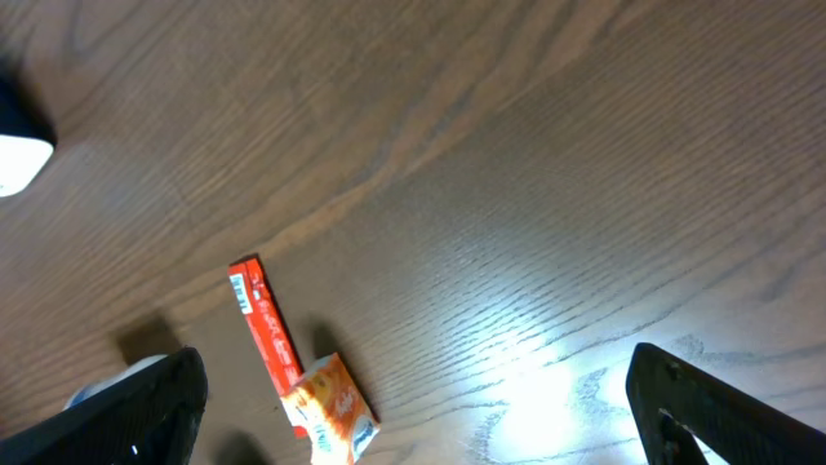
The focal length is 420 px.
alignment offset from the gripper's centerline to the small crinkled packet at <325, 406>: Left: 6.0 cm, then down: 16.5 cm
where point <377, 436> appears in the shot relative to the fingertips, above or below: Below
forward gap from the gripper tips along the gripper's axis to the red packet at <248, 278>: 21.9 cm
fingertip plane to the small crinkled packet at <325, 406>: 14.6 cm
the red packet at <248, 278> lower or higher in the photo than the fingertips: Higher
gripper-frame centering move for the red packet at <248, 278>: Left: 13.1 cm, then down: 10.4 cm
